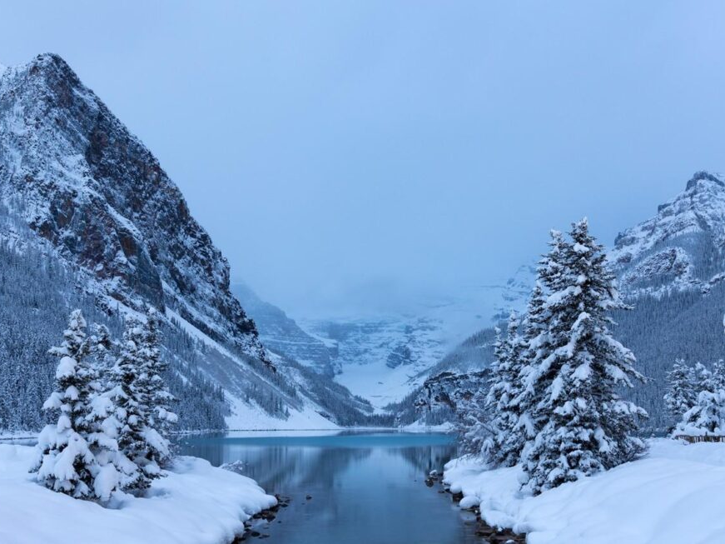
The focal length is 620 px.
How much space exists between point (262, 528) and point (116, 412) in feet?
35.1

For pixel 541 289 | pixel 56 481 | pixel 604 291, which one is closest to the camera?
pixel 56 481

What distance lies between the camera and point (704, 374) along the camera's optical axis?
60.4 m

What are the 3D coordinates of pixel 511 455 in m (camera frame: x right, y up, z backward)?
(11.45, -14.04, -47.39)

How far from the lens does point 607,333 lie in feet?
105

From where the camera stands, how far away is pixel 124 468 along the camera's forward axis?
25.8 m

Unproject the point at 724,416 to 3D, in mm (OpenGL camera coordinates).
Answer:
(31753, -12698, -53431)

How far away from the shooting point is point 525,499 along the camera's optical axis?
1268 inches

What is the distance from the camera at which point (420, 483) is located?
61.6 m

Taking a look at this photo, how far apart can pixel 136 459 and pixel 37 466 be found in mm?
6942

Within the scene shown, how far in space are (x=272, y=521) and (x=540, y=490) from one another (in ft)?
51.9

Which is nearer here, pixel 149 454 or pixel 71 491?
pixel 71 491

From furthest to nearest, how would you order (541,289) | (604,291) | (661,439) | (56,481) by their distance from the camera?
(661,439), (541,289), (604,291), (56,481)

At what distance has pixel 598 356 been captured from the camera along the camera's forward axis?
31.1 m

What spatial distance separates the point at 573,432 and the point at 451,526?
9.60 m

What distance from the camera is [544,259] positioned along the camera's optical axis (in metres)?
33.9

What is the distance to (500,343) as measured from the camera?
49.0 metres

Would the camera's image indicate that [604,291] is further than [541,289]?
No

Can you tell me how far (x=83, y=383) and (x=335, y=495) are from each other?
1267 inches

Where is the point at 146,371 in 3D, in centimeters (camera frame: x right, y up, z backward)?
(-1279, -587, -3748)

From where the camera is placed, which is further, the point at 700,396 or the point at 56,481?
the point at 700,396

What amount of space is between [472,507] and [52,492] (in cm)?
2754

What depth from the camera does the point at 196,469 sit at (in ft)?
148
